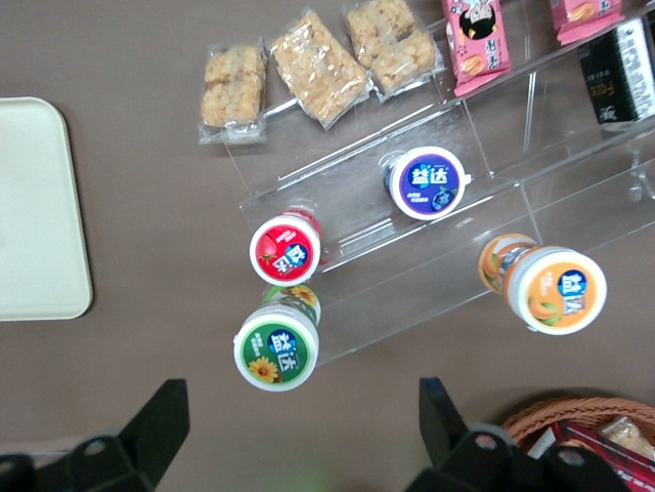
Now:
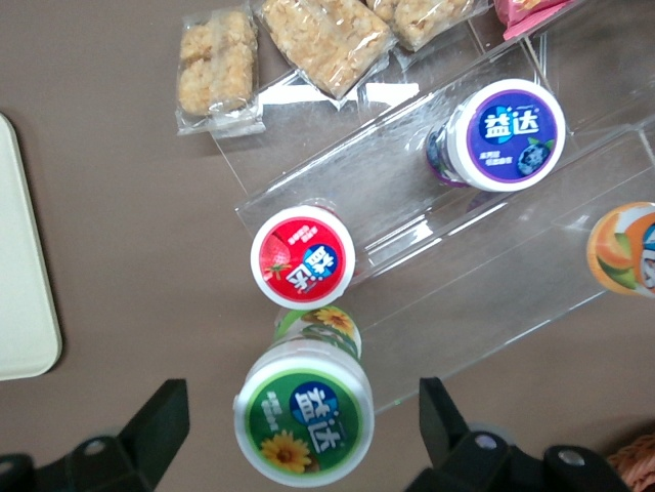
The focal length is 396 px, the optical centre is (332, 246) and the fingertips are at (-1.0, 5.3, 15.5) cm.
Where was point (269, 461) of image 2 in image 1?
[253, 374]
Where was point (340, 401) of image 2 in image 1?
[297, 342]
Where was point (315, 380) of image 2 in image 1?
[283, 328]
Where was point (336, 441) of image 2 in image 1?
[293, 365]
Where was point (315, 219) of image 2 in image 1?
[295, 227]
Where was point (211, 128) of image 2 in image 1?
[225, 140]
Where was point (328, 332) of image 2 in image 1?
[296, 302]
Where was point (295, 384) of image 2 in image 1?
[271, 330]
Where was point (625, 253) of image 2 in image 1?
[494, 267]
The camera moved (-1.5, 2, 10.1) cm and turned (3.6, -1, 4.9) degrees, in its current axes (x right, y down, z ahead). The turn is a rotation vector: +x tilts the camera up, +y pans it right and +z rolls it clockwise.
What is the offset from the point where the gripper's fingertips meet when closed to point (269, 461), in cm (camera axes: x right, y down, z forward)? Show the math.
In image 1: (253, 374)
Lens distortion: small
Without the rotation = (253, 374) rotated by (-3.6, 1, -4.9) degrees = (271, 408)
Parallax in y = 408 − 461 = -53 px
Pixels from centre = 408 − 246 = 162 px
Depth = (focal length × move down − pixels from centre × move ahead) / parallax = (396 × 2 − 162 × 10.1) / (-53) = (792 − 1636.2) / (-53) = -844.2 / (-53) = 15.9 cm
Right of the camera = (x − centre x) × depth / focal length = (269 − 332) × 15.9 / 396 = -2.5 cm
Down from the camera = (y − centre y) × depth / focal length = (461 − 246) × 15.9 / 396 = 8.6 cm
From the fingertips = (right, down, depth) − fingertips = (-2.5, 8.6, 15.9) − (-1.0, 5.3, 15.5) = (-1.5, 3.3, 0.4) cm
Between the fingers? no
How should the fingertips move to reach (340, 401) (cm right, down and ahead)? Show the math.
In image 1: (297, 342)
Lens distortion: small
Without the rotation = (297, 342) rotated by (-3.6, 1, -4.9) degrees = (313, 371)
Parallax in y = 371 − 401 = -30 px
Pixels from centre = 371 − 246 = 125 px
Depth = (focal length × move down − pixels from centre × move ahead) / parallax = (396 × 2 − 125 × 10.1) / (-30) = (792 − 1262.5) / (-30) = -470.5 / (-30) = 15.7 cm
Right of the camera = (x − centre x) × depth / focal length = (340 − 332) × 15.7 / 396 = 0.3 cm
Down from the camera = (y − centre y) × depth / focal length = (401 − 246) × 15.7 / 396 = 6.1 cm
From the fingertips = (right, down, depth) − fingertips = (0.3, 6.1, 15.7) − (-1.0, 5.3, 15.5) = (1.3, 0.8, 0.2) cm
Between the fingers? yes
